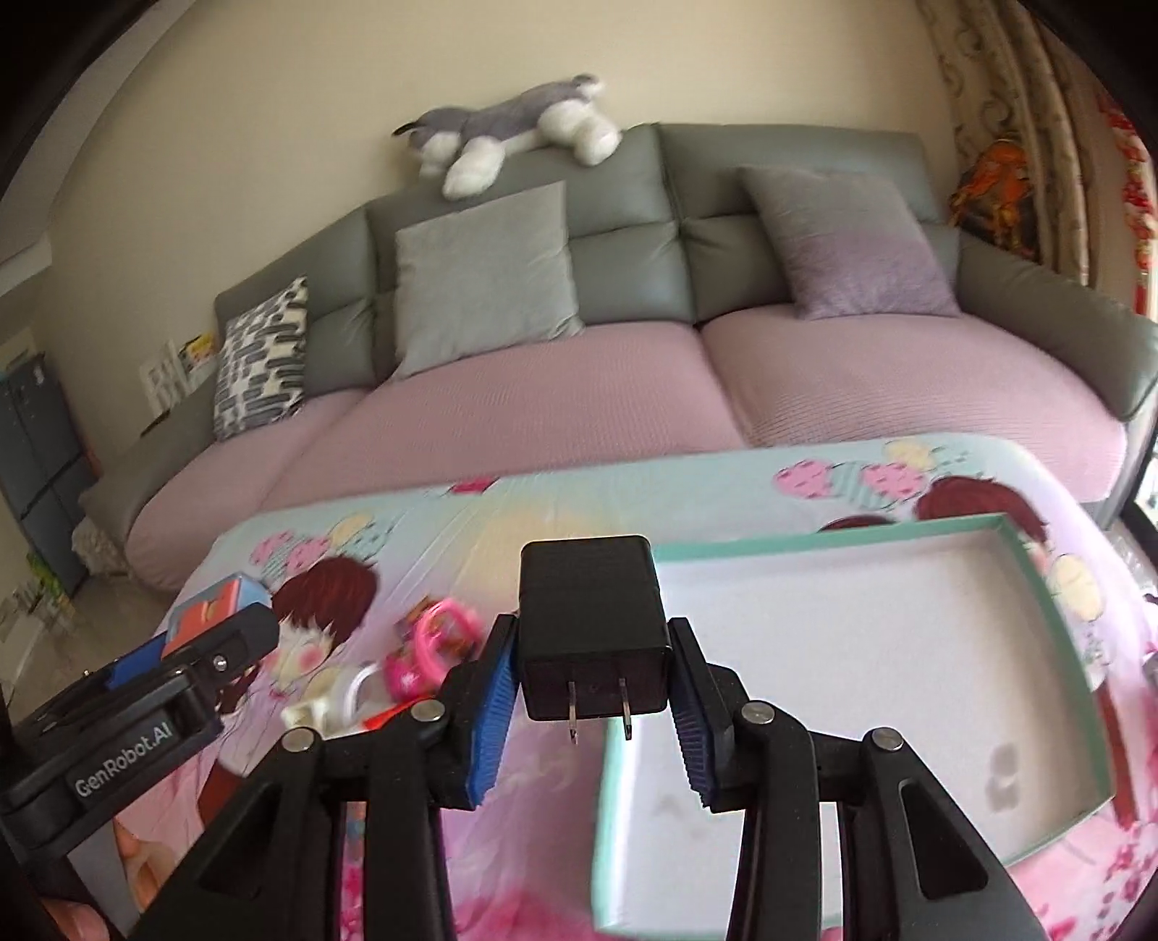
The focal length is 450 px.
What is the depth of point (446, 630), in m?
0.302
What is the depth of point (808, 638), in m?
0.240
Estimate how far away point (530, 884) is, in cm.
16.6
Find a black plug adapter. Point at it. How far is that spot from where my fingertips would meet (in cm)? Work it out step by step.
Where the fingertips would meet: at (590, 634), depth: about 12.9 cm
Black plug adapter: at (593, 625), depth: about 10.7 cm
Ahead = object depth - fingertip depth = 10.7 - 12.9 = -2.2 cm
Right of the fingertips: about 0.0 cm
Down from the fingertips: about -0.8 cm
Total distance = sqrt(ahead^2 + right^2 + down^2) = sqrt((-2.2)^2 + 0.0^2 + (-0.8)^2) = 2.3 cm
